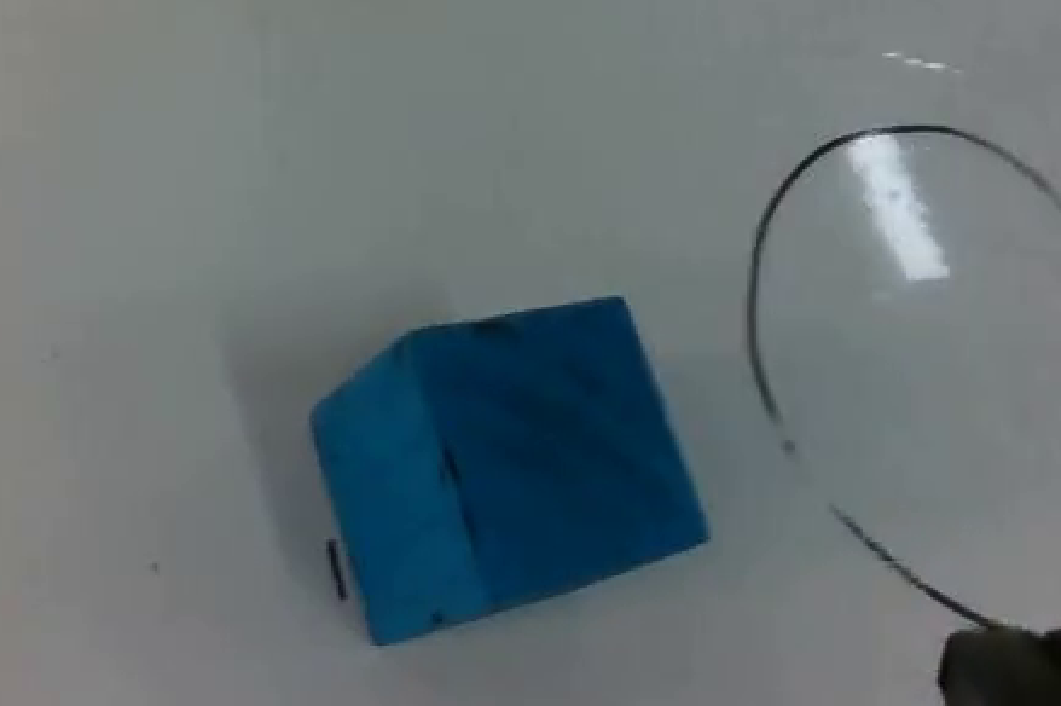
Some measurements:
Q1. Tell me if the blue cube would slide into a 10cm opening without touching the sides.
A1. Yes

